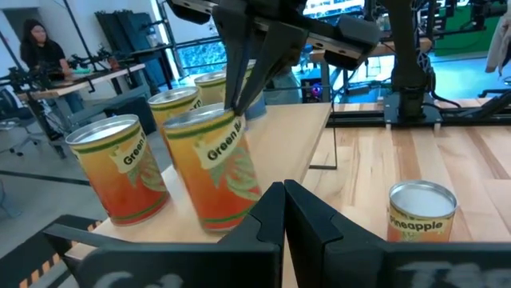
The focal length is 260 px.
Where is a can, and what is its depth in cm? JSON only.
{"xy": [108, 145], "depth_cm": 23.3}
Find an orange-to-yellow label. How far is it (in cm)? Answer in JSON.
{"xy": [213, 165], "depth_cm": 21.2}
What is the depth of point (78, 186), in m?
2.504
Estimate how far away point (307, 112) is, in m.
0.461
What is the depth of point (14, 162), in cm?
346.1
